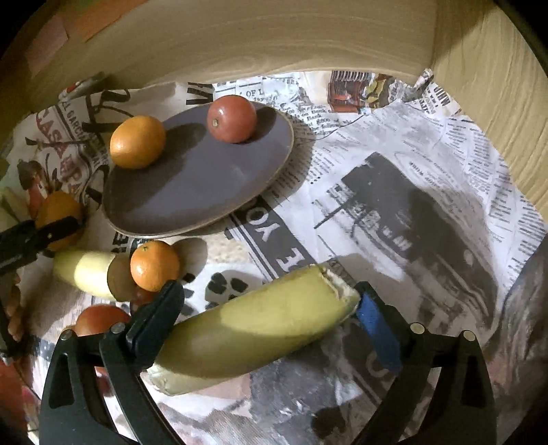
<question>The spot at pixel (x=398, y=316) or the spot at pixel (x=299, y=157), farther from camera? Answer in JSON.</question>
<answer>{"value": "spot at pixel (x=299, y=157)"}</answer>
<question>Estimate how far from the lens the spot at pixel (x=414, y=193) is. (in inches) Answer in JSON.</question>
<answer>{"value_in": 5.5}</answer>
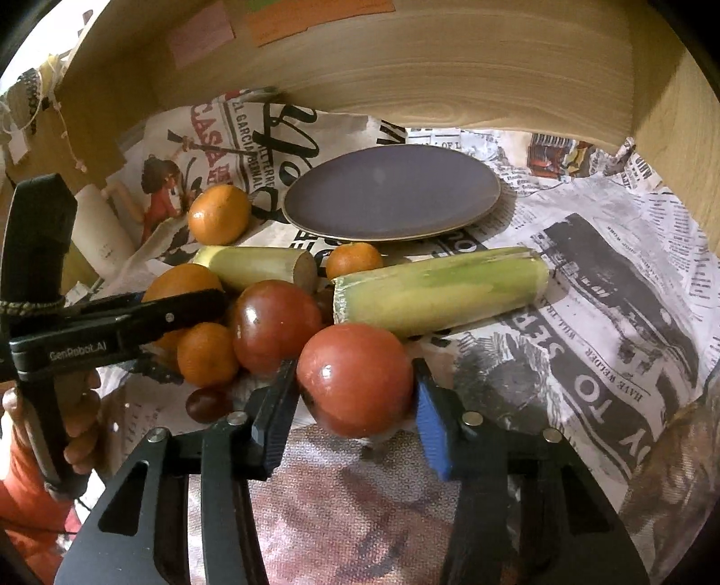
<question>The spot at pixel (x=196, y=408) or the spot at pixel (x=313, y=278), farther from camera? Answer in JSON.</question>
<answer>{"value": "spot at pixel (x=313, y=278)"}</answer>
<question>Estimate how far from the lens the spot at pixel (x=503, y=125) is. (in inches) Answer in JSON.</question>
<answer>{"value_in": 10.4}</answer>
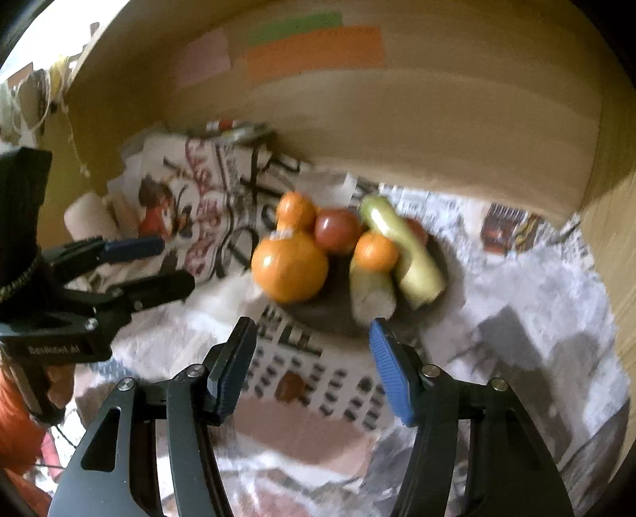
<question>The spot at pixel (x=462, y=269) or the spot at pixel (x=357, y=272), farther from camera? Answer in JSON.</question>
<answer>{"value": "spot at pixel (x=462, y=269)"}</answer>
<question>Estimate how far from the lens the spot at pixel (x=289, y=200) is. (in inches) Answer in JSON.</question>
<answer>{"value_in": 8.4}</answer>
